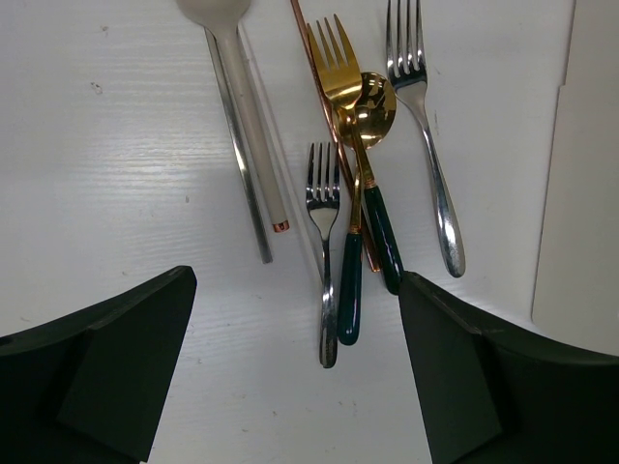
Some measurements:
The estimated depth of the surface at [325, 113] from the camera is 24 cm.
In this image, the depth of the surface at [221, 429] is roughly 29 cm.
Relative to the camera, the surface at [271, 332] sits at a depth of 27 cm.
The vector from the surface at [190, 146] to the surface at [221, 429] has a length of 21 cm.
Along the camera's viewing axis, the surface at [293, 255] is 26 cm out.
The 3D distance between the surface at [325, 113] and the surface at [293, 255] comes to 10 cm.
